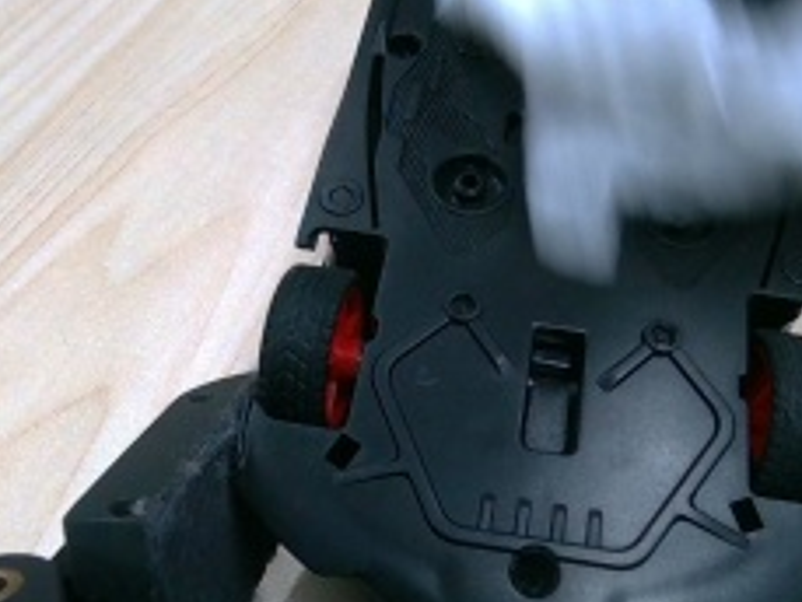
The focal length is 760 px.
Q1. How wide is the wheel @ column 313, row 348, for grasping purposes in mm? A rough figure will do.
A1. 10

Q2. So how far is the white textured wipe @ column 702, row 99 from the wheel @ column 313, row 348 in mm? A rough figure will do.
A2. 45

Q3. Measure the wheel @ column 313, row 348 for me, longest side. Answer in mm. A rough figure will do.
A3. 17

